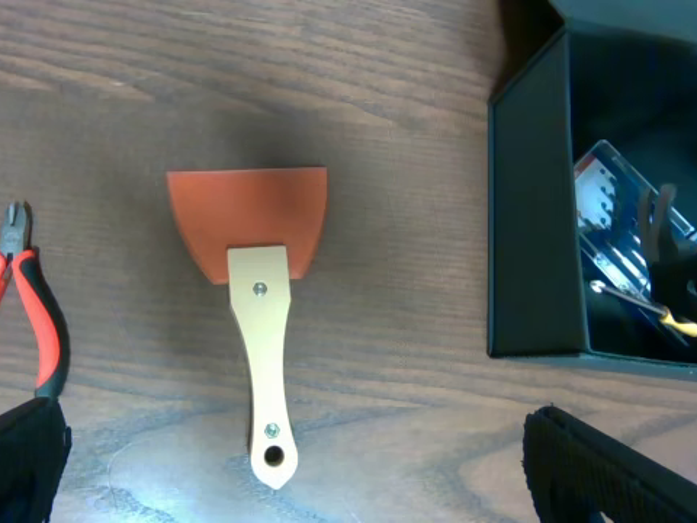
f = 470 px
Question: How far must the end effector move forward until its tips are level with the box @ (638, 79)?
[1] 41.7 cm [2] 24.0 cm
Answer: 2

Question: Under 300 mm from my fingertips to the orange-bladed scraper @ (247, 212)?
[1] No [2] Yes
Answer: 2

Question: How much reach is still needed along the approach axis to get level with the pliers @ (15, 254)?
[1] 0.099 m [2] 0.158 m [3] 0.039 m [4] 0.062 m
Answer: 2

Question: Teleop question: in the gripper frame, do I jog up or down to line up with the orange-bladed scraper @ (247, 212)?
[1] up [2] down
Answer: 2

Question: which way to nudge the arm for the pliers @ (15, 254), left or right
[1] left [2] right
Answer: 1

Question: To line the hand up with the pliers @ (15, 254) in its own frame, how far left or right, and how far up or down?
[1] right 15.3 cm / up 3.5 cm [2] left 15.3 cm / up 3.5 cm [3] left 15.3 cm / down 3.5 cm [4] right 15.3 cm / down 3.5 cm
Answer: 3

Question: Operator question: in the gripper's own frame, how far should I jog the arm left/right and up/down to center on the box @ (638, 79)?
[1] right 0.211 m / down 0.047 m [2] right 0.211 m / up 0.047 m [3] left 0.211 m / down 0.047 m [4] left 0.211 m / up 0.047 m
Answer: 2

